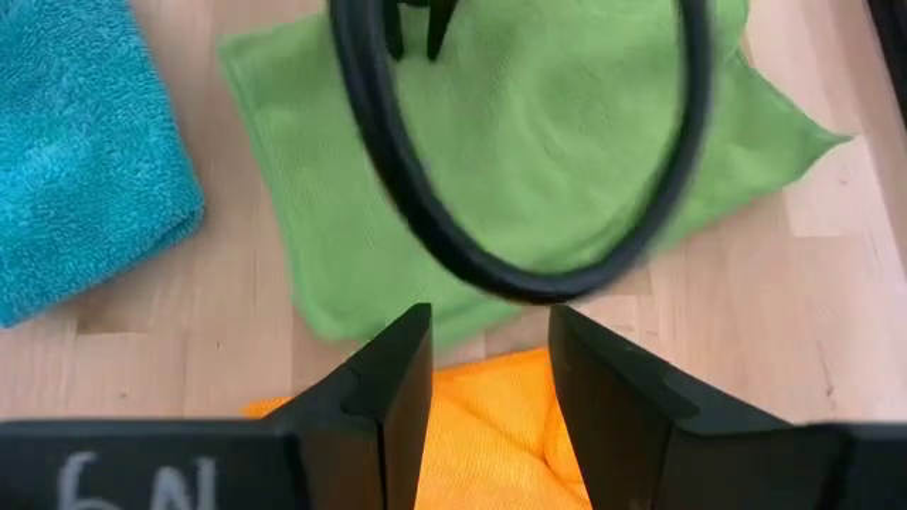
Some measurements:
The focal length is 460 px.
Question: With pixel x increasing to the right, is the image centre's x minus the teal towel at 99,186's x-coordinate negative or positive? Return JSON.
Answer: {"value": "positive"}

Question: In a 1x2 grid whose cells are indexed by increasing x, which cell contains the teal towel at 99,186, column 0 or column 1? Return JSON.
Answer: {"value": "column 0"}

